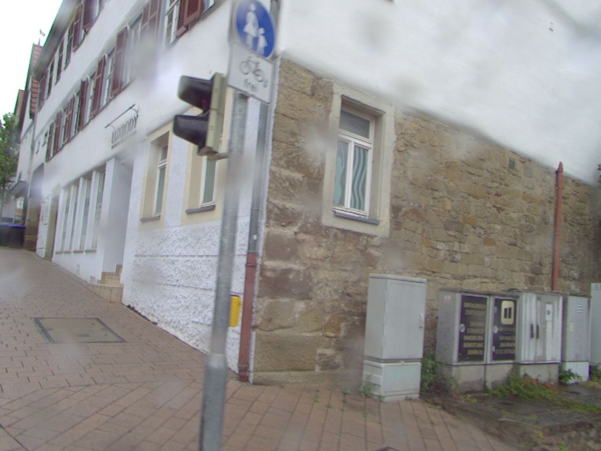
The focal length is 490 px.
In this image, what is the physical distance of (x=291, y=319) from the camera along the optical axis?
5.75m

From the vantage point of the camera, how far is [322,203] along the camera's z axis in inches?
241

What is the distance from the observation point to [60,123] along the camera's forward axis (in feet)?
58.2

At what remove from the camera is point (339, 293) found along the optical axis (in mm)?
6259

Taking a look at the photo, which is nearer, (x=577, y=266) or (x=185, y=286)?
(x=185, y=286)

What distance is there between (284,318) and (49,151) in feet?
56.2

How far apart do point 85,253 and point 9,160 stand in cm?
3137

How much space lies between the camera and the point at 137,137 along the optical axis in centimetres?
977

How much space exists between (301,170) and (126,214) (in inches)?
265

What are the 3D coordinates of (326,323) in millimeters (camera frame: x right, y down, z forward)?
(310, 1176, 6084)

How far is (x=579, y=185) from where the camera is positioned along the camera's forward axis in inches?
421

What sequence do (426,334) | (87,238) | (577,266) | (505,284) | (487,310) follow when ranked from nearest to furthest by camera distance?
(426,334) < (487,310) < (505,284) < (577,266) < (87,238)

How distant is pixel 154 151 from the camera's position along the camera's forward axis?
930 centimetres

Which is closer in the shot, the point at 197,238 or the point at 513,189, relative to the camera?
the point at 197,238

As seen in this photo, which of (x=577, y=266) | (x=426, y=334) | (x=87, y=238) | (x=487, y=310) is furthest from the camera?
(x=87, y=238)

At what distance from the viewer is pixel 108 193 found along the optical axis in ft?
36.7

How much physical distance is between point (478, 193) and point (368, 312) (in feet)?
10.9

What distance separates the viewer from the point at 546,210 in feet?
32.2

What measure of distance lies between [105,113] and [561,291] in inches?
436

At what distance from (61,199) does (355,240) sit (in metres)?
13.0

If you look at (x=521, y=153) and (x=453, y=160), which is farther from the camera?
(x=521, y=153)

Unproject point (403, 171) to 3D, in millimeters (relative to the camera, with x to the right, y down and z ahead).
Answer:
(1467, -730, 7106)

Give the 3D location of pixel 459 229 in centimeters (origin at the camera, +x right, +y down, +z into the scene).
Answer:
(251, 7, 791)
